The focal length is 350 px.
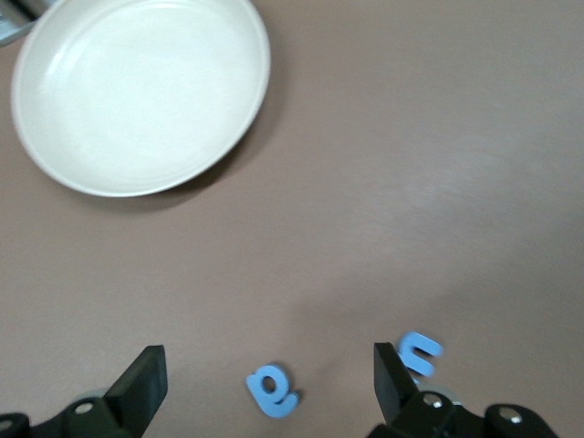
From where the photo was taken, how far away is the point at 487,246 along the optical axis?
0.244 meters

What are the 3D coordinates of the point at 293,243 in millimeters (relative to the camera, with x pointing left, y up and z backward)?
(0, -16, -257)

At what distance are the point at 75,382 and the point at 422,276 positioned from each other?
25.8cm

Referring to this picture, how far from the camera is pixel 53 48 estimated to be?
0.958 ft

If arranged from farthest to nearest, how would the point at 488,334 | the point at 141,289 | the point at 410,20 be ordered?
1. the point at 410,20
2. the point at 141,289
3. the point at 488,334

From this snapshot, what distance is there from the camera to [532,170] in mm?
252

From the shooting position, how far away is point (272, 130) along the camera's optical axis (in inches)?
10.88

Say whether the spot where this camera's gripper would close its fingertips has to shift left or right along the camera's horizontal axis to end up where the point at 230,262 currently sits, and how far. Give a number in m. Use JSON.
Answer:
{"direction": "left", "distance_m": 0.036}

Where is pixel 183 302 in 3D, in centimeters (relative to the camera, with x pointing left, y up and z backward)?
(8.0, -5.9, -25.5)

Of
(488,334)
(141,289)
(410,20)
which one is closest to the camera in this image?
(488,334)

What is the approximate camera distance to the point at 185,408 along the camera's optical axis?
241 millimetres

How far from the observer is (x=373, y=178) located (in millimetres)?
261

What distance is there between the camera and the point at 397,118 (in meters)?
0.269

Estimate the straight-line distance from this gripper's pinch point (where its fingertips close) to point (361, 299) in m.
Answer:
0.099

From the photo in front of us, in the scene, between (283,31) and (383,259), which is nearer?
(383,259)

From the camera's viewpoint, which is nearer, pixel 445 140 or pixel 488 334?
pixel 488 334

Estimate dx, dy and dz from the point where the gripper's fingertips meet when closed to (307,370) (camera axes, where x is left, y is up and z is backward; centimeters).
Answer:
(-2.0, -4.2, -7.5)

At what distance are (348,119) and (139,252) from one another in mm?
189

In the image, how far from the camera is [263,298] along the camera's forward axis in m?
0.251

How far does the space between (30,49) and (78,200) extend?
12.9 cm

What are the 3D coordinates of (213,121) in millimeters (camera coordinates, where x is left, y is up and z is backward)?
(63, 77, -276)

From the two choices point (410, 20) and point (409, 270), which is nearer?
point (409, 270)

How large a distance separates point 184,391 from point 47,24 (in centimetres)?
31.1

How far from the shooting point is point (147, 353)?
0.138 meters

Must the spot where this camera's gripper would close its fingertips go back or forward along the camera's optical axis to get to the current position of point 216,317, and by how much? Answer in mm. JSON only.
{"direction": "forward", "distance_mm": 87}

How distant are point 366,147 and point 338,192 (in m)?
0.041

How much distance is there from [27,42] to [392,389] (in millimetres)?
361
